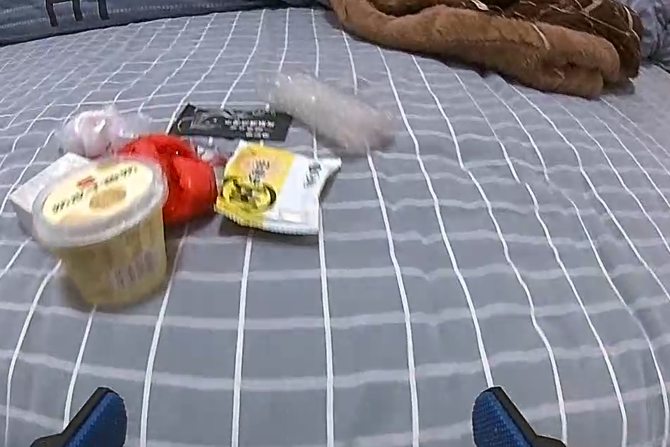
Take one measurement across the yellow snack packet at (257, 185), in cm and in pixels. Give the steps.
Physical span ~ 7.5 cm
Endpoints: (223, 178), (319, 198)
Span in the image = sqrt((319 - 223)**2 + (198 - 178)**2) = 98 px
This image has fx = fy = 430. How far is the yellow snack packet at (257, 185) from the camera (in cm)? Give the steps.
Distance = focal length * physical span / span in the image = 430 * 7.5 / 98 = 32.9 cm
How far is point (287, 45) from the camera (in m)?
0.62
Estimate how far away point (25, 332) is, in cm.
24.1
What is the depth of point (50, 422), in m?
0.21
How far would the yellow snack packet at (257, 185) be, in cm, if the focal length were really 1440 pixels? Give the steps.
Distance = focal length * physical span / span in the image = 1440 * 7.5 / 98 = 110.2 cm
